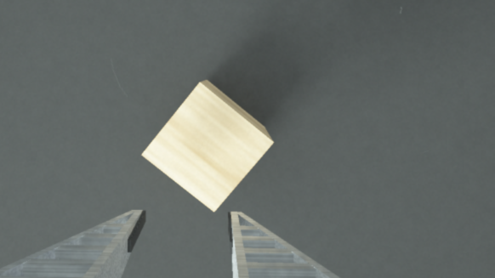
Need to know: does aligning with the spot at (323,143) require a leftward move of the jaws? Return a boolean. false
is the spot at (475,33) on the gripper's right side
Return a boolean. true
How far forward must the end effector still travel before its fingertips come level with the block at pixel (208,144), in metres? 0.024 m
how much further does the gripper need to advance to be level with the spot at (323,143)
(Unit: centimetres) 6.0 cm
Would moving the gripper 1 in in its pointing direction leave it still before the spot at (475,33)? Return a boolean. true
